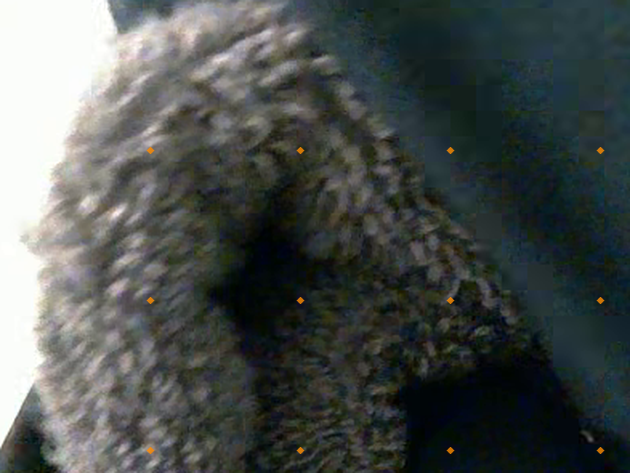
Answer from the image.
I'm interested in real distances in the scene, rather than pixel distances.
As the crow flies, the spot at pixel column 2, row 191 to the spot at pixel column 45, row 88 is 8.9 centimeters.
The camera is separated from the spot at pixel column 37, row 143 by 50.6 centimeters.
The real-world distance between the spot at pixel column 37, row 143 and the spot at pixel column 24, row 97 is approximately 3.8 centimeters.
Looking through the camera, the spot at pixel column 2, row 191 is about 50.0 centimeters away.
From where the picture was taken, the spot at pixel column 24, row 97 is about 50.7 centimeters away.
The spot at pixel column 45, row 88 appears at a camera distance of 50.9 centimeters.
